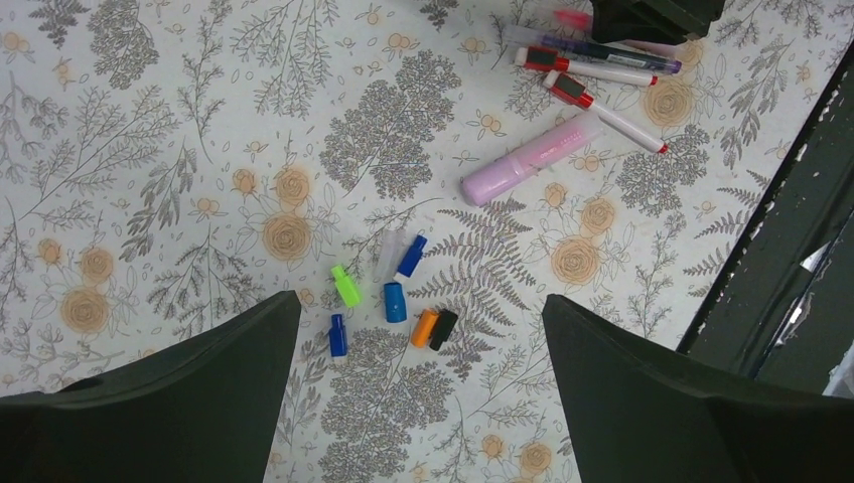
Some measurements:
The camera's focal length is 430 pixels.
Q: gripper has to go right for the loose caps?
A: No.
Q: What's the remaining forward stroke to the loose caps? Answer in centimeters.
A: 10.6 centimeters.
